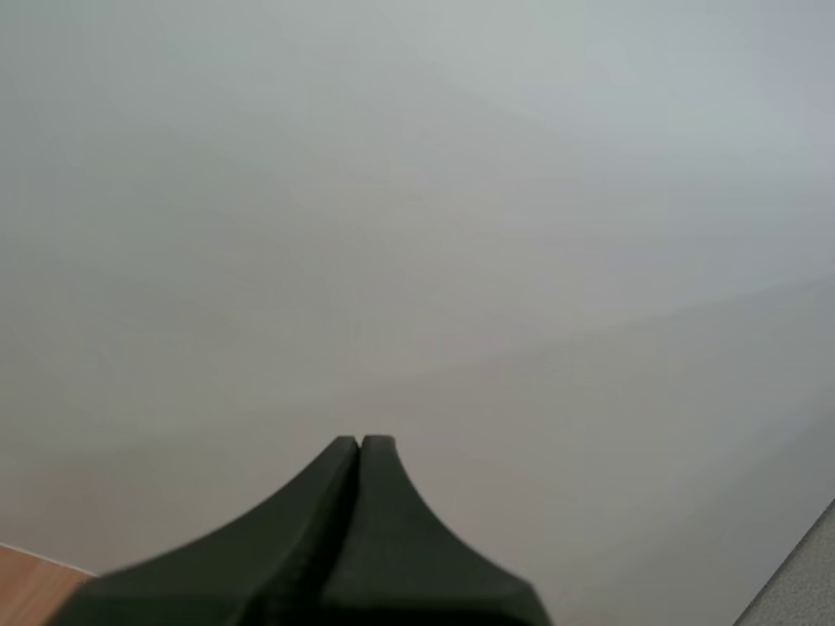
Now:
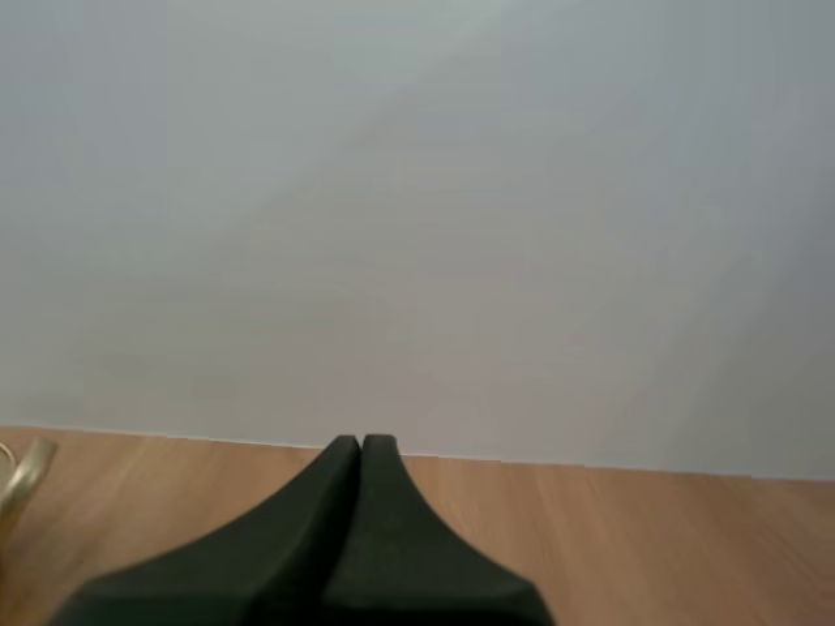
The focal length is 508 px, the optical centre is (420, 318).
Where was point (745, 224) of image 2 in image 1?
[579, 558]
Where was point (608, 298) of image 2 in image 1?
hidden
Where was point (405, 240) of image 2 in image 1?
hidden
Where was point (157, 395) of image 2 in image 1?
[71, 537]
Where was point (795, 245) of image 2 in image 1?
[612, 581]
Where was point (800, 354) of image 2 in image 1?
out of view
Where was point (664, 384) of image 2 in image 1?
out of view
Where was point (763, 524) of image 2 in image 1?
out of view
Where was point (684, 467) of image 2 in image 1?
out of view
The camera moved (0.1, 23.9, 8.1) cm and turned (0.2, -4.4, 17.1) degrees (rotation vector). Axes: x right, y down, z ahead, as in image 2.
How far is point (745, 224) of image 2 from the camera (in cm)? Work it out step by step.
Same point in image 1: (579, 558)
Lens distortion: small
Corrected for the turn = (579, 558) rotated by (-0.2, 4.4, -17.1) degrees = (690, 503)
Parallax in y = 503 - 224 = 279 px
Pixels from centre = 503 - 318 = 185 px
Depth = (focal length × move down - pixels from centre × move ahead) / parallax = (508 × 23.9 - 185 × 8.1) / 279 = (12141.2 - 1498.5) / 279 = 10642.7 / 279 = 38.1 cm
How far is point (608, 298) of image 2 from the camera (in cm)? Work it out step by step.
Same point in image 1: hidden, so can't triangulate
Depth ≈ 39.7 cm
